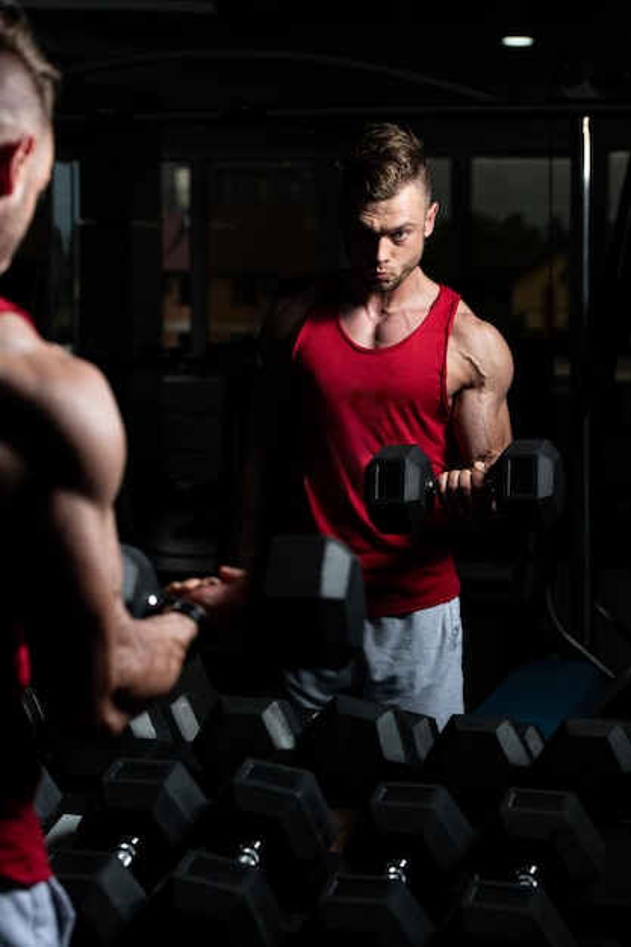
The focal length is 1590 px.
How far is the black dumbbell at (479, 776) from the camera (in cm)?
232.6
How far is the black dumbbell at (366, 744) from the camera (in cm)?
237.5
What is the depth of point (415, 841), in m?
2.121
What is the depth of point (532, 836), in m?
2.076
